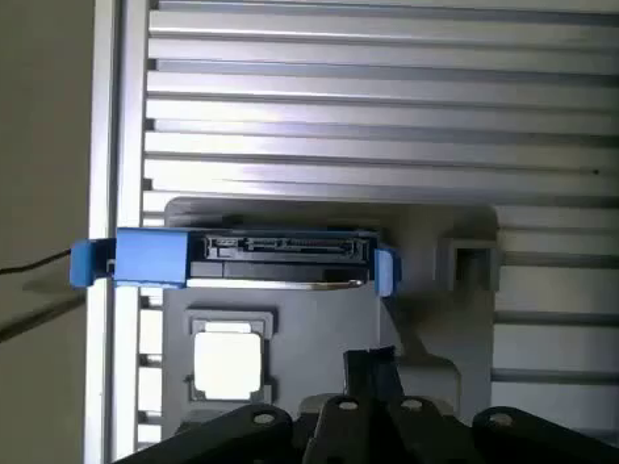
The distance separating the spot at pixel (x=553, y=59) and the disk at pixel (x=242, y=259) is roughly 10.2 in.
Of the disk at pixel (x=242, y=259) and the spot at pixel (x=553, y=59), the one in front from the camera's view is the disk at pixel (x=242, y=259).
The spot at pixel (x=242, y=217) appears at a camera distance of 13.3 in.
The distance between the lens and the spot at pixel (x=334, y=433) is 4.1 in.
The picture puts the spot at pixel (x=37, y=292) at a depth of 47.0 in.
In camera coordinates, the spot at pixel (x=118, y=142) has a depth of 13.7 in.
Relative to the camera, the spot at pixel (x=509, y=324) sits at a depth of 13.3 in.
